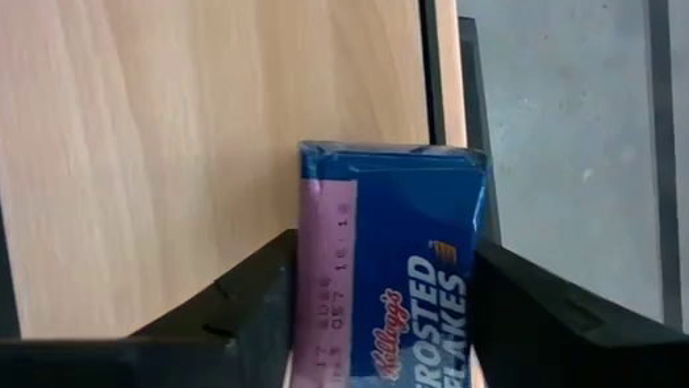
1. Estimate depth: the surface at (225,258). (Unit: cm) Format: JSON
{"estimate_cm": 20.5}
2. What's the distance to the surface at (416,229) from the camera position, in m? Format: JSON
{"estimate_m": 0.086}
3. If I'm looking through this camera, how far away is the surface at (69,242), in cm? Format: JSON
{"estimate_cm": 19.2}
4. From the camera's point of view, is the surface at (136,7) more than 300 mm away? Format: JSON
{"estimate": false}
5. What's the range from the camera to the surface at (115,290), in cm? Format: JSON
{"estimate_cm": 19.6}
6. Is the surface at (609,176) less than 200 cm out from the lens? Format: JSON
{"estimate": true}
